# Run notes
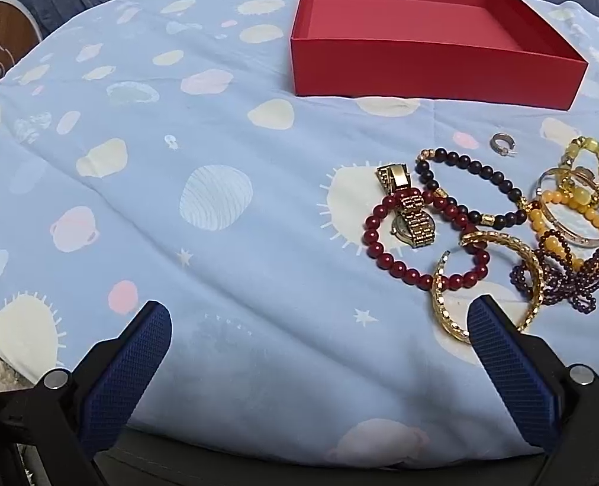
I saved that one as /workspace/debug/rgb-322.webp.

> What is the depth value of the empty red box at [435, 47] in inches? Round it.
I'd estimate 8 in.
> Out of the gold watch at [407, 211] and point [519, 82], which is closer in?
The gold watch at [407, 211] is nearer.
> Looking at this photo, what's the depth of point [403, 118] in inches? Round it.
Looks like 9 in.
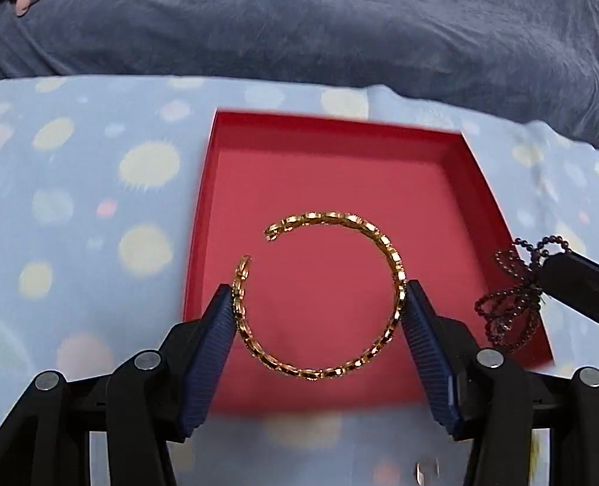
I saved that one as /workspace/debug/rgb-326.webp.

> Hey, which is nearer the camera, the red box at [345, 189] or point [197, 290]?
Point [197, 290] is nearer the lens.
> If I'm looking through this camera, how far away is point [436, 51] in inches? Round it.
29 in or so.
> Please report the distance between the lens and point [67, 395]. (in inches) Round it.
About 3 in from the camera.
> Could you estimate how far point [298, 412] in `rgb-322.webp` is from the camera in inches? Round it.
About 6 in from the camera.
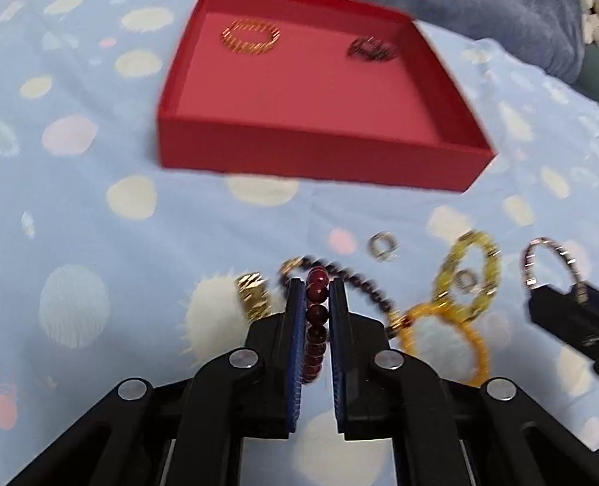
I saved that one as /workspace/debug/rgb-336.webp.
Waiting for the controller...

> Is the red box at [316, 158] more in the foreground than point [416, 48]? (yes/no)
yes
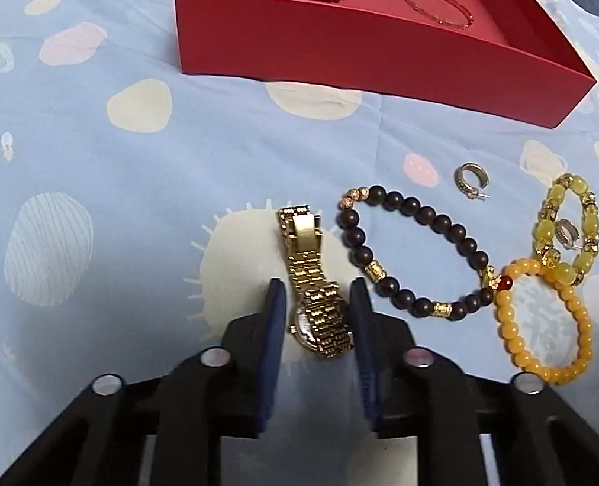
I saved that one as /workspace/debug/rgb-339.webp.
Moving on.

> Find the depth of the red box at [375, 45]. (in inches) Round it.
6 in from the camera.
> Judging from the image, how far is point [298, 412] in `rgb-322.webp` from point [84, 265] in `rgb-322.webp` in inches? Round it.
The distance is about 6 in.
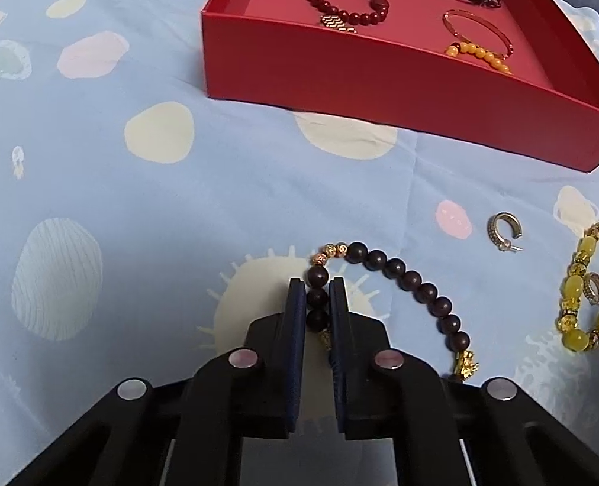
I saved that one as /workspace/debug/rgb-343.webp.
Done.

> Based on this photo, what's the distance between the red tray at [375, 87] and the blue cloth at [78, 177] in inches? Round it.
That's roughly 5 in.
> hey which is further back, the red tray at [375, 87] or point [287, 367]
Looks like the red tray at [375, 87].
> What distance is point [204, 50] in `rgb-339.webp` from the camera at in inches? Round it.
Roughly 6 in from the viewpoint.
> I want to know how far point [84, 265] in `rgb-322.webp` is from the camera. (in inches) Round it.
It's roughly 7 in from the lens.
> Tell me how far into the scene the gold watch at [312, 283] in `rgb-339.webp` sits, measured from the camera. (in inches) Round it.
It's about 5 in away.
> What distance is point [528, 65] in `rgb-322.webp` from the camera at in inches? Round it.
8 in, roughly.
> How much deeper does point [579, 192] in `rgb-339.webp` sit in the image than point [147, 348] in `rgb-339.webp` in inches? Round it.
Roughly 2 in farther from the camera.
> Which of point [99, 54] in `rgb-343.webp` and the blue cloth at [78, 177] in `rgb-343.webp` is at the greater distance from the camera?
I think point [99, 54] in `rgb-343.webp`.
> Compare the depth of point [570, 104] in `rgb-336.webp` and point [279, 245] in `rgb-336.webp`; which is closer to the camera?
Should be point [279, 245] in `rgb-336.webp`.
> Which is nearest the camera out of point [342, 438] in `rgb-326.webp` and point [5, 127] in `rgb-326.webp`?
Going with point [342, 438] in `rgb-326.webp`.
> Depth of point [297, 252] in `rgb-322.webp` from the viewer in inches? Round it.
I'd say 7 in.
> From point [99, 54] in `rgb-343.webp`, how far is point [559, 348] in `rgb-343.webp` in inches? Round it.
Looks like 11 in.
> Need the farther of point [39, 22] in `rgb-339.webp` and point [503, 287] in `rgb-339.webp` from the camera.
I think point [39, 22] in `rgb-339.webp`.
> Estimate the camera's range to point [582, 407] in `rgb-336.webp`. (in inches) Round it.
Maybe 8 in.
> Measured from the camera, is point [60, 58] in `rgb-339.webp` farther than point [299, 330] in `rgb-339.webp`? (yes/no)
yes
